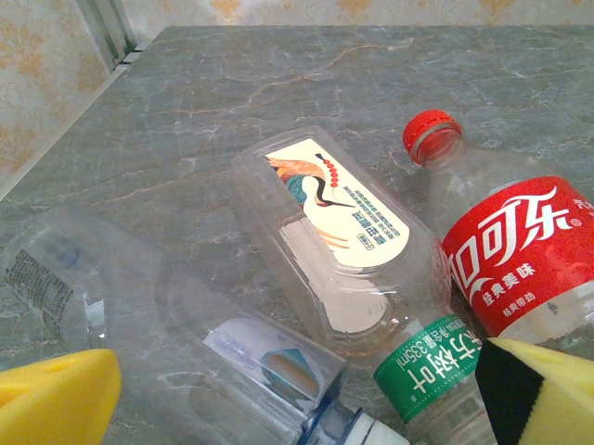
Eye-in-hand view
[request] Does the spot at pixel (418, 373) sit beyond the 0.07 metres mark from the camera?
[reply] Yep.
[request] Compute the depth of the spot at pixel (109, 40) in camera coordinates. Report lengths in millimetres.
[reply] Its depth is about 434 millimetres.
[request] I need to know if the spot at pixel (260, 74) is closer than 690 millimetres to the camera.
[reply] Yep.
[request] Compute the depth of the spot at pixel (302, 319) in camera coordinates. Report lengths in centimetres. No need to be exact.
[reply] 17 centimetres, roughly.
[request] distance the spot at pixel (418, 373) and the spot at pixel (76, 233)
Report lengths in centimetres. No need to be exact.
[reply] Close to 15 centimetres.
